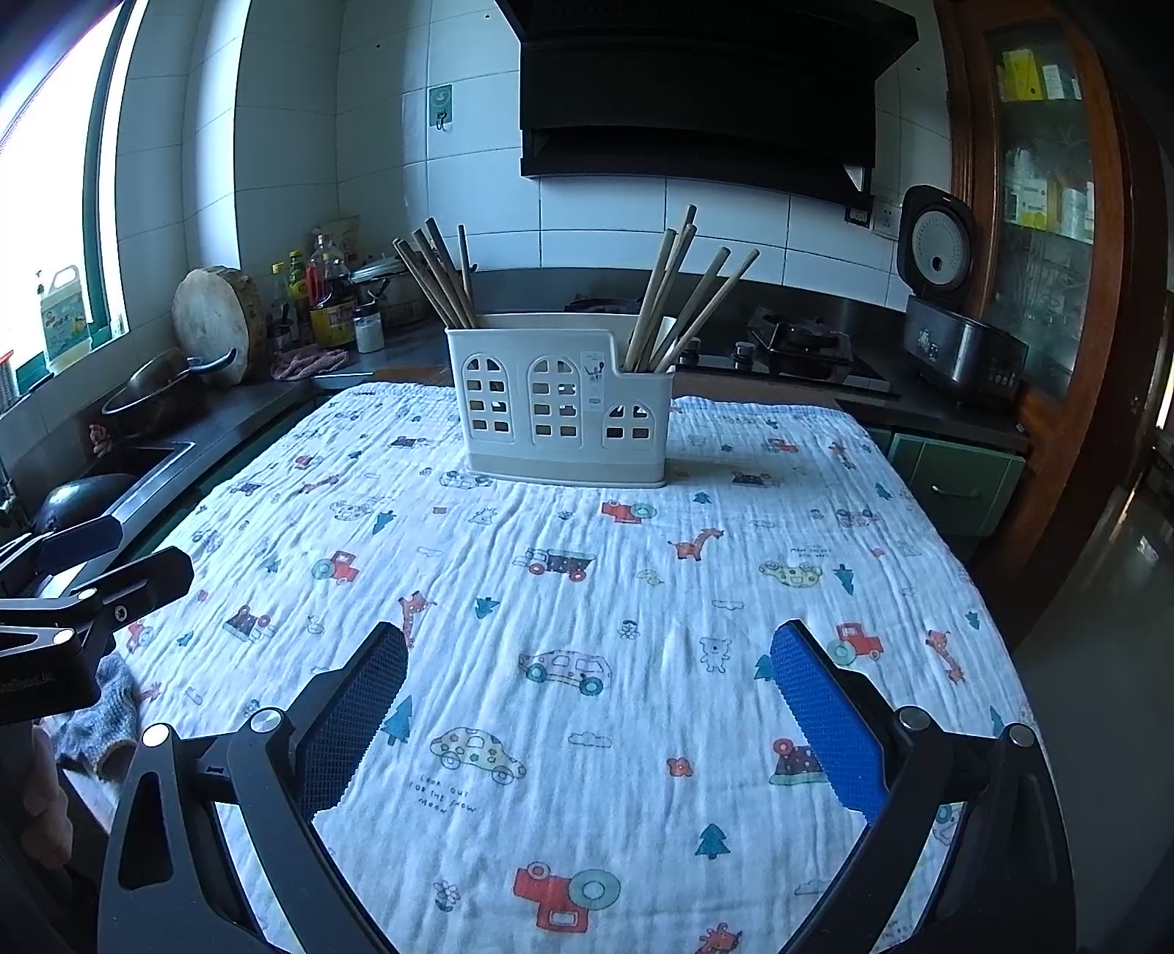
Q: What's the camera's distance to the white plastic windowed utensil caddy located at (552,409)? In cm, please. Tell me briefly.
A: Roughly 38 cm.
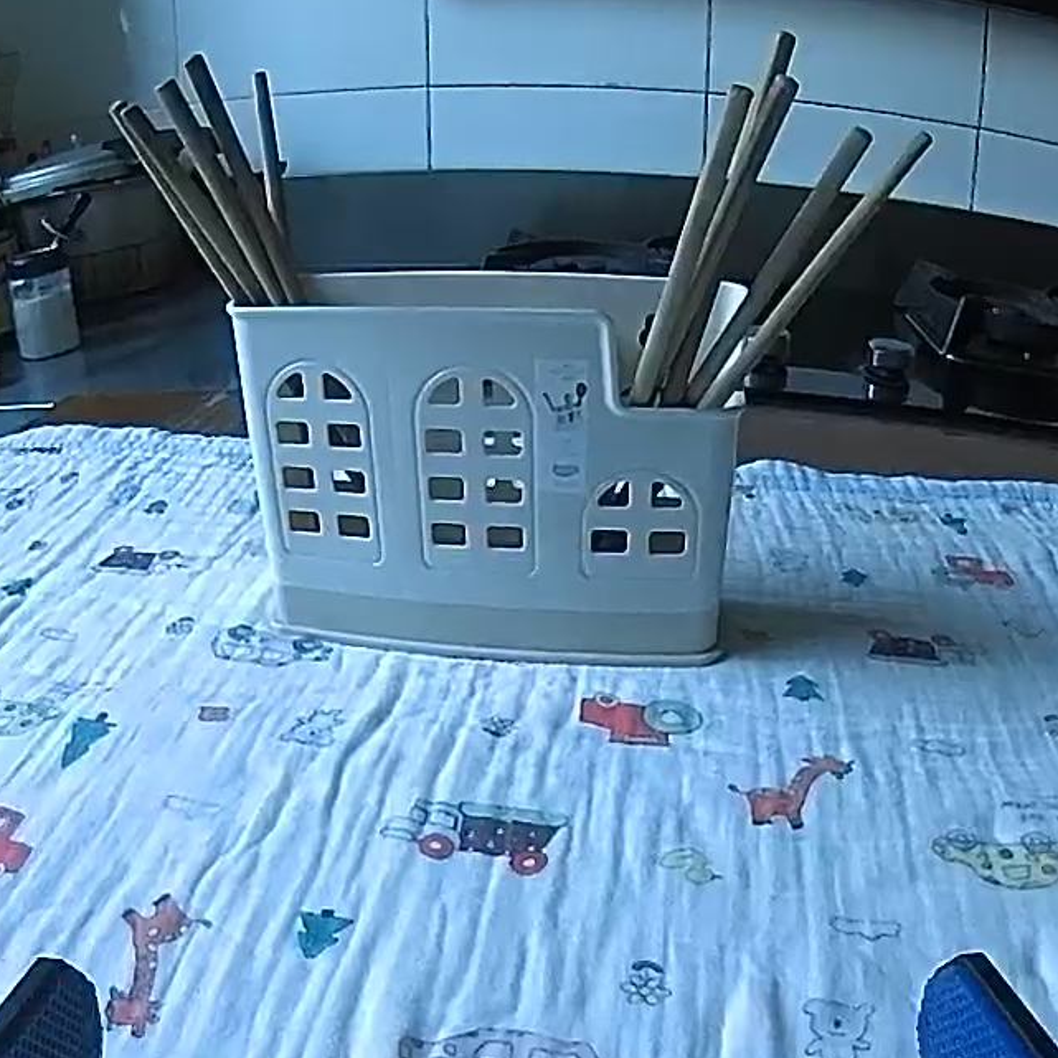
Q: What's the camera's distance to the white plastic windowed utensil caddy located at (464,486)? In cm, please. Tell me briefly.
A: Roughly 38 cm.
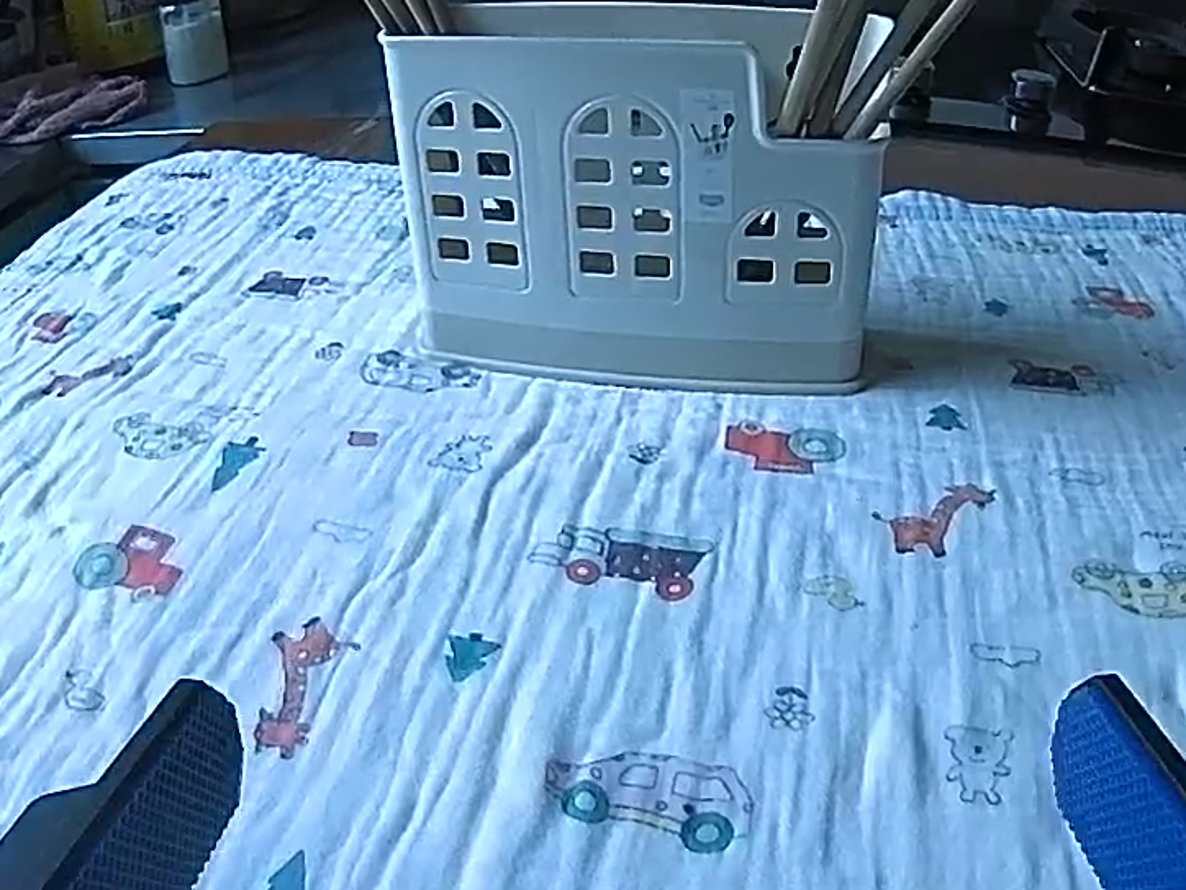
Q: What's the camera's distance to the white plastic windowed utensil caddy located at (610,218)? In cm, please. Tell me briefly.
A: Roughly 38 cm.
